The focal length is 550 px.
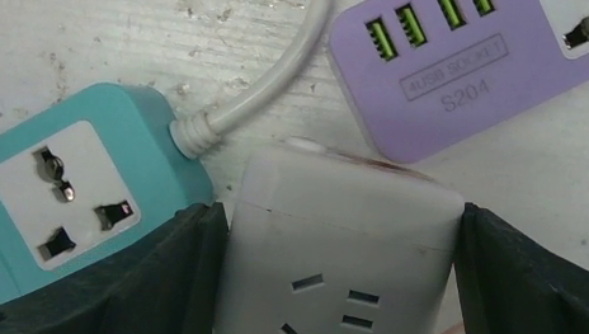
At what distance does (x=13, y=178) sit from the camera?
16.6 centimetres

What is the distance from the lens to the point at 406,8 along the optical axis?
6.22 inches

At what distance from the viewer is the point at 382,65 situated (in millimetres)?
157

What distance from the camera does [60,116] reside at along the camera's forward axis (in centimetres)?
16.4

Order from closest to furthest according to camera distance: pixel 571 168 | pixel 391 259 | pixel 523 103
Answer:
1. pixel 391 259
2. pixel 523 103
3. pixel 571 168

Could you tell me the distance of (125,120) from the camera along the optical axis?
0.163 m

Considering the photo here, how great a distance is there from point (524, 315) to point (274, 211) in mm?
64

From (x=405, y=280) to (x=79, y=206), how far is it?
96 millimetres

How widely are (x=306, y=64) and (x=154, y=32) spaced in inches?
2.07

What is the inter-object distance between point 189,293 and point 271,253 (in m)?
0.023

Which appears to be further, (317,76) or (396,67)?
(317,76)

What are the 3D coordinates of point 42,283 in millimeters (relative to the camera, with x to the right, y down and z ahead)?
(-72, 34, 168)

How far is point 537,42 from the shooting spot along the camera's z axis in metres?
0.153

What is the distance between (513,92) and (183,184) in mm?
100

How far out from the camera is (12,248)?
0.551 ft

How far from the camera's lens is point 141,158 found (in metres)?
0.163

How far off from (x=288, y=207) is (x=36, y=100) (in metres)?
0.111

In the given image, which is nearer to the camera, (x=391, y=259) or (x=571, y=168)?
(x=391, y=259)

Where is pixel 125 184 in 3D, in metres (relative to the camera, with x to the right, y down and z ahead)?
(-0.048, 0.005, 0.164)

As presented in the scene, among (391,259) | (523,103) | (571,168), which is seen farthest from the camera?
(571,168)

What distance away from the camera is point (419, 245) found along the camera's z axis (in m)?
0.131

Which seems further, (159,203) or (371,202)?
(159,203)

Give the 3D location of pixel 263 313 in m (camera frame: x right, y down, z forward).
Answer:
(-0.007, 0.035, 0.135)
